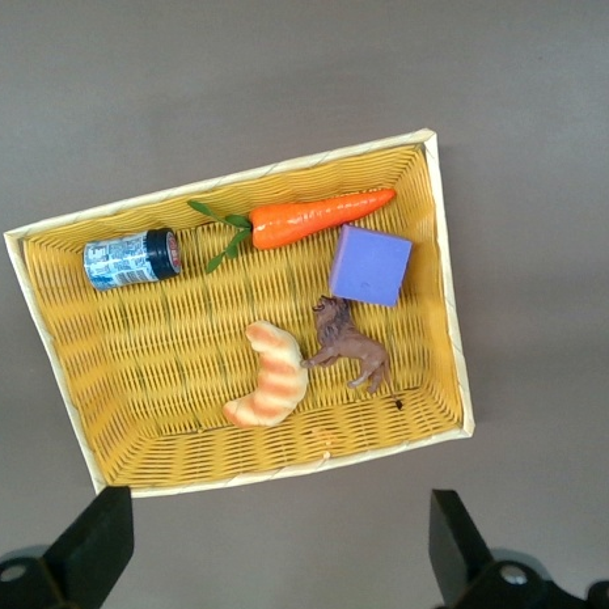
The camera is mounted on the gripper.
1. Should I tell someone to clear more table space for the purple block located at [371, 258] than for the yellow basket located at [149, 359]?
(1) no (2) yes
1
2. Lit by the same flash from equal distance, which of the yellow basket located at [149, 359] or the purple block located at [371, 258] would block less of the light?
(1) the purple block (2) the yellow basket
1
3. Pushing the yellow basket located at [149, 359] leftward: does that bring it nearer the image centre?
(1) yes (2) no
2
